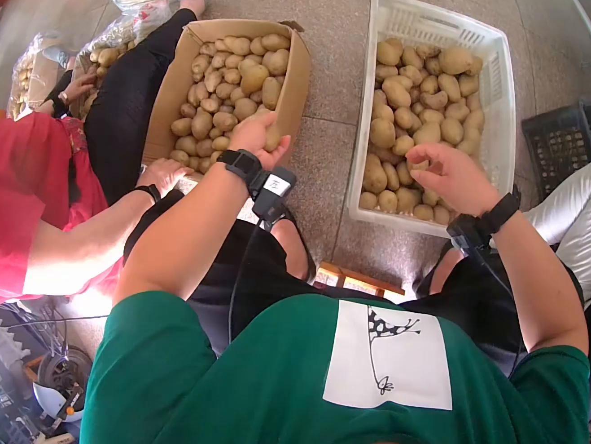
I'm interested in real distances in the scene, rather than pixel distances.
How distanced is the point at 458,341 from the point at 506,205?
163 millimetres

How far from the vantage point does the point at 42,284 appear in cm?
25.0

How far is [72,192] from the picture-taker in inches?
14.63

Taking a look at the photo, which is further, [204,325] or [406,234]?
[406,234]

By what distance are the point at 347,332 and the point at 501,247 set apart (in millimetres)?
216

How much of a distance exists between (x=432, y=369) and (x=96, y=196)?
1.843 ft

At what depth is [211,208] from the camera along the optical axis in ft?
1.032

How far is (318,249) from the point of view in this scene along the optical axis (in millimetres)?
729

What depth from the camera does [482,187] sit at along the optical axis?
28.1 cm

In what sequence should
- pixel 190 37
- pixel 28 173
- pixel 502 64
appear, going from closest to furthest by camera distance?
pixel 28 173
pixel 502 64
pixel 190 37

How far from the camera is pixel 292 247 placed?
0.643 m

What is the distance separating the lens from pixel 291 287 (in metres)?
0.486

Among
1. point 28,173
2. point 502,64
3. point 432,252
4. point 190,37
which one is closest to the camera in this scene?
point 28,173

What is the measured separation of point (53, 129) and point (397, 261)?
0.850 m

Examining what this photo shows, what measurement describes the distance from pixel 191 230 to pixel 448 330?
0.314 m

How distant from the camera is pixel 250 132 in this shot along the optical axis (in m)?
0.364

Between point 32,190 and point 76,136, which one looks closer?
point 32,190

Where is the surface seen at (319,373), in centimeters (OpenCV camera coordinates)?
(2.2, 12.6, 20.7)

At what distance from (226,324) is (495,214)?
0.375m

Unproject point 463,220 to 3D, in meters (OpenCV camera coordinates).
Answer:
(0.214, -0.003, 0.302)

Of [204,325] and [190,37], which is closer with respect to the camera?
[204,325]

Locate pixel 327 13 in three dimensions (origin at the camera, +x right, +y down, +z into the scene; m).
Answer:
(0.111, -0.625, 0.654)

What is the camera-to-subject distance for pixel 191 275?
30.8 cm
